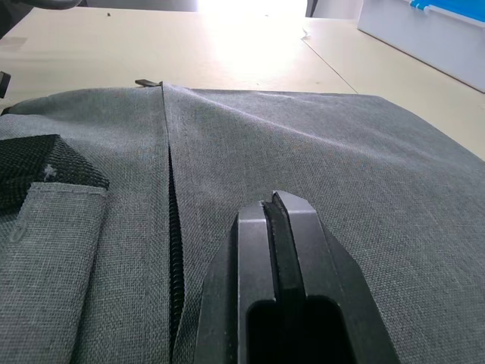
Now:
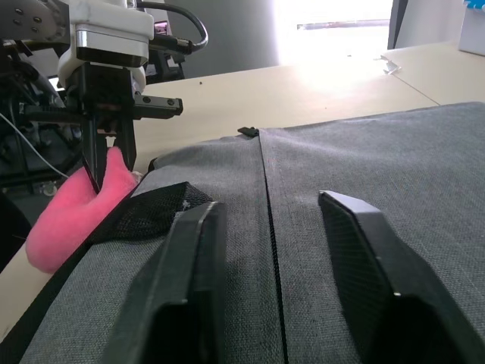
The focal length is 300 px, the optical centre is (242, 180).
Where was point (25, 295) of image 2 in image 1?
out of view
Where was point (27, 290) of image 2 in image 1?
out of view
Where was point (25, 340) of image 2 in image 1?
out of view
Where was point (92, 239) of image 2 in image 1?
out of view
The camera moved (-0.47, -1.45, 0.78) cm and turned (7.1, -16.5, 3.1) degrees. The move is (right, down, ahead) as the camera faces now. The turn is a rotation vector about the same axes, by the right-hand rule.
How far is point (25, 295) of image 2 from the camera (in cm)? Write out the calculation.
In image 1: out of view, so can't triangulate
Depth by eye ≈ 18.1 cm
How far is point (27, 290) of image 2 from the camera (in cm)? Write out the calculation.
In image 1: out of view, so can't triangulate
Depth by eye ≈ 18.4 cm
